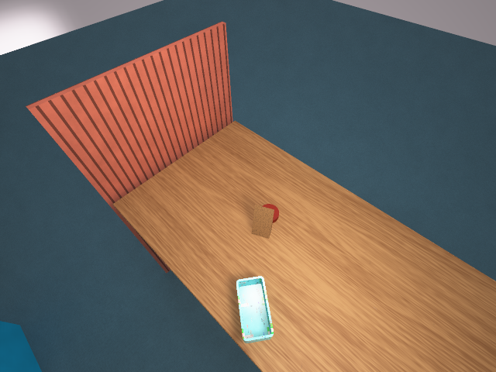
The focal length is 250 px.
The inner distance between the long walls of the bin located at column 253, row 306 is 7 cm.
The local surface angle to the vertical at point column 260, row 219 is 15°.
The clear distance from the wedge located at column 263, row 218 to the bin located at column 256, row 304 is 15 cm.
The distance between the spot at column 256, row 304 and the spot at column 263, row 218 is 25 cm.
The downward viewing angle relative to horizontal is 53°.
